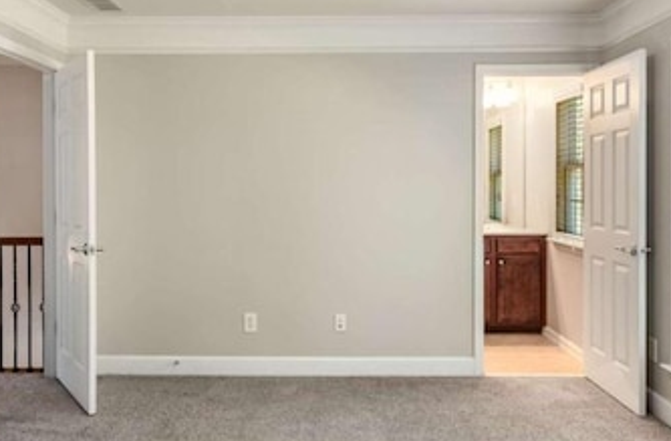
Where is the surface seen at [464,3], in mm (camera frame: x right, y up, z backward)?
(813, 1380, -3705)

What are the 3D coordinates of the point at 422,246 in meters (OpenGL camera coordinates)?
(0.61, -0.18, -4.23)

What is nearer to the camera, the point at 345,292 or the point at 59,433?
the point at 59,433

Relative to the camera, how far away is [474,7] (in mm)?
3807

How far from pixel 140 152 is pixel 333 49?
155cm

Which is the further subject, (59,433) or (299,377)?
(299,377)

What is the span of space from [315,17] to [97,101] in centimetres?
165

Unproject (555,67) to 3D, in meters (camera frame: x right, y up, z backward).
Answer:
(1.54, 1.08, -4.14)

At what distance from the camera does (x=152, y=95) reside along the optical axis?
416cm

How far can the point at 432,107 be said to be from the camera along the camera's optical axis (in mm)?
4160

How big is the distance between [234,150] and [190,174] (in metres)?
0.36

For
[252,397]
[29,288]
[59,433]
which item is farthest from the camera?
[29,288]

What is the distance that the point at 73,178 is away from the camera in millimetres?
3695

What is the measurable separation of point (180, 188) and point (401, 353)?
6.42 ft

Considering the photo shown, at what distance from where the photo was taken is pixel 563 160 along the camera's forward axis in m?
5.19

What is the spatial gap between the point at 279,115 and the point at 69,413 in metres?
2.29

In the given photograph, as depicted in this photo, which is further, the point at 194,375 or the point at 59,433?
the point at 194,375

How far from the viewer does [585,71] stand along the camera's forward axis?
4.11 m

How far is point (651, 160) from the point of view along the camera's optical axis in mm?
3488

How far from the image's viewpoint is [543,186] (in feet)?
17.8

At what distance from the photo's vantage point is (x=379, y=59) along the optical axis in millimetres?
4134

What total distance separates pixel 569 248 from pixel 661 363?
161 cm

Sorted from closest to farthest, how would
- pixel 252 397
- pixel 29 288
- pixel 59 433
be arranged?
pixel 59 433 < pixel 252 397 < pixel 29 288
